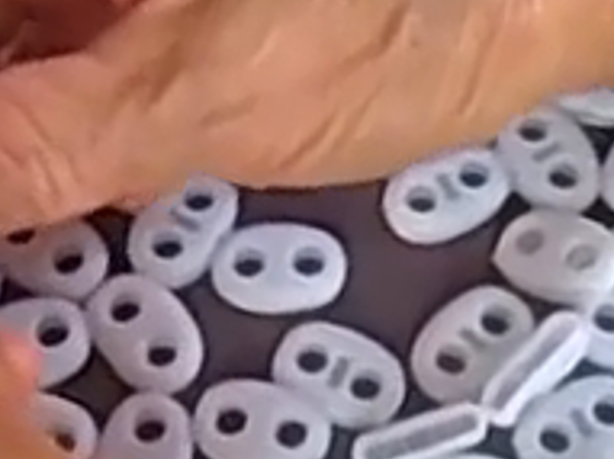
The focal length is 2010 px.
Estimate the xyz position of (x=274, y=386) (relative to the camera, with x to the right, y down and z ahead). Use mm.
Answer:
(-5, 26, 332)

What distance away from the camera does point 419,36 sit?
28.9 centimetres

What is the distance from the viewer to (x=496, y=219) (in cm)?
34.4

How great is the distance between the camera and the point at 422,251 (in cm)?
34.3

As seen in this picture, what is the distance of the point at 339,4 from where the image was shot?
0.286 metres

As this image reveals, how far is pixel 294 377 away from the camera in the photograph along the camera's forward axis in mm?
333

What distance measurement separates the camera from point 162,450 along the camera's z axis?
12.94 inches

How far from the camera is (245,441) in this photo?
32.9 cm

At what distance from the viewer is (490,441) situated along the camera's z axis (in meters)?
0.328

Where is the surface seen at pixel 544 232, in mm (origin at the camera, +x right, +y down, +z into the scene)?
(40, 1, 338)

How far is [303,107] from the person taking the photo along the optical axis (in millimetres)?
287

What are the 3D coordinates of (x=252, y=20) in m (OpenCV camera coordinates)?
(-0.008, -0.029, 0.284)

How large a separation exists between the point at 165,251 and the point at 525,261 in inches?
2.41

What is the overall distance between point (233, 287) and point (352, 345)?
2.3 cm

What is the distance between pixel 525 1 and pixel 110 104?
0.205 ft
